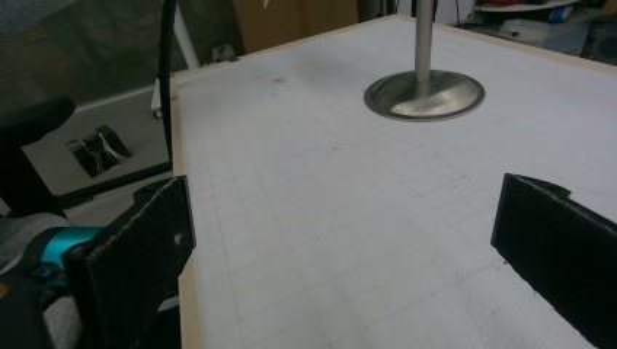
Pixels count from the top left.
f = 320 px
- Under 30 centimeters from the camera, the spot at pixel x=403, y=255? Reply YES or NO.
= YES
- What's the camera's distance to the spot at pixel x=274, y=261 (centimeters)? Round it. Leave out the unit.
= 24
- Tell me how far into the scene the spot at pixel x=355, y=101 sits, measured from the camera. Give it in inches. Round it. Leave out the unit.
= 17
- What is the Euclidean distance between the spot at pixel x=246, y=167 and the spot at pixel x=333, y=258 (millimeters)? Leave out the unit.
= 155
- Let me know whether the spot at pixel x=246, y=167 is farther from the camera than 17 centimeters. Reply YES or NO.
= YES
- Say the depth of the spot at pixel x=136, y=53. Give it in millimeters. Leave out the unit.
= 2586
